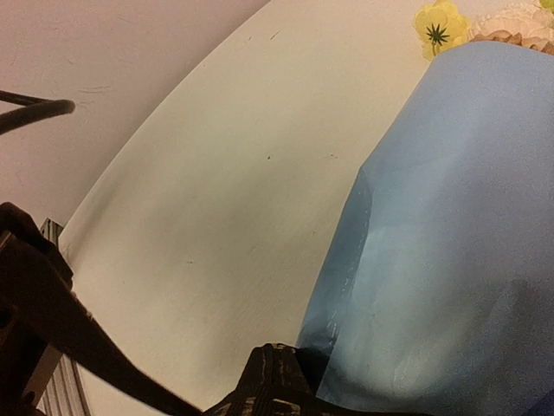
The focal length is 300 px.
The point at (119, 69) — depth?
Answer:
0.449 meters.
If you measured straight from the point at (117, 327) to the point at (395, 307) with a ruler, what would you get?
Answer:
0.293 meters.
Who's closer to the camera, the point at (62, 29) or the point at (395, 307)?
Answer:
The point at (395, 307).
